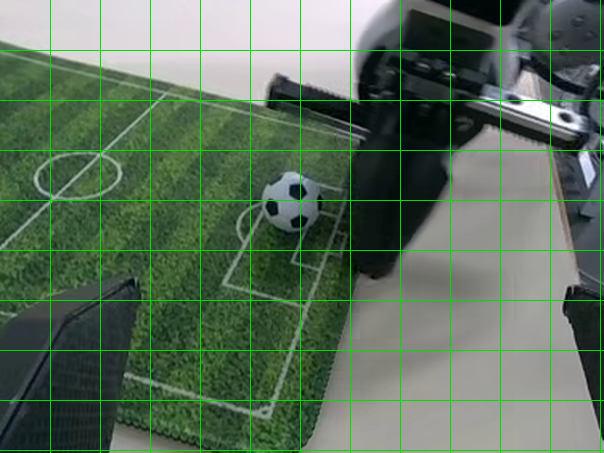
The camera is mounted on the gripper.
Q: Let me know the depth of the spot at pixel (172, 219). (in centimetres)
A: 24.8cm
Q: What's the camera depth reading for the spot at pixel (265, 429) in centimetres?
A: 17.2cm
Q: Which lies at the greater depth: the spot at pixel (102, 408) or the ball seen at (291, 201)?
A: The ball seen at (291, 201)
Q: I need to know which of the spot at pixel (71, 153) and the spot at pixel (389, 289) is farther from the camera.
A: The spot at pixel (71, 153)
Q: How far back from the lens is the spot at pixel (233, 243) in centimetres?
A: 24.0cm
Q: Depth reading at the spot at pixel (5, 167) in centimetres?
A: 26.1cm
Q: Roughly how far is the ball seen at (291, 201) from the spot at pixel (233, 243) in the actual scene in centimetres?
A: 2.7cm
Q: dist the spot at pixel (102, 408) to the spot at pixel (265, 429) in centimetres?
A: 9.4cm
